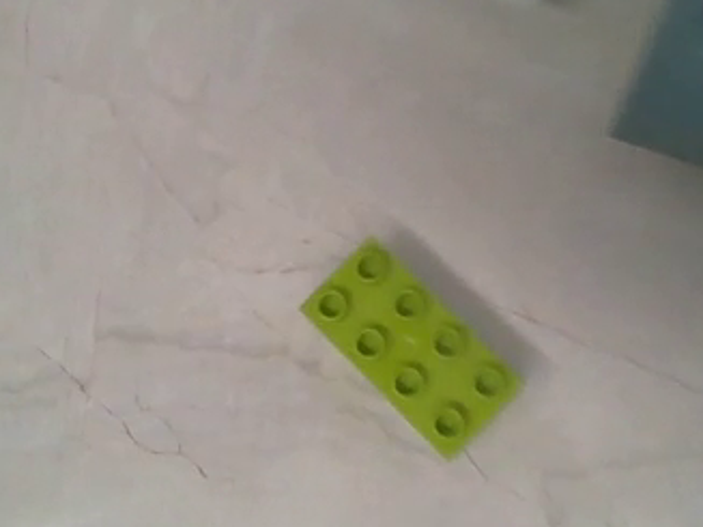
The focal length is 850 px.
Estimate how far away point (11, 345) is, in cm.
28.6
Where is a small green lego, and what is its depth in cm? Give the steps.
Location: (431, 366)
Endpoints: (336, 272), (487, 423)
Span in the image = sqrt((487 - 336)^2 + (423 - 272)^2) = 214 px
Physical span: about 6.3 cm
Distance from the camera = focal length * physical span / span in the image = 850 * 6.3 / 214 = 25.0 cm
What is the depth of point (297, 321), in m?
0.274
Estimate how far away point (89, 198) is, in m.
0.293
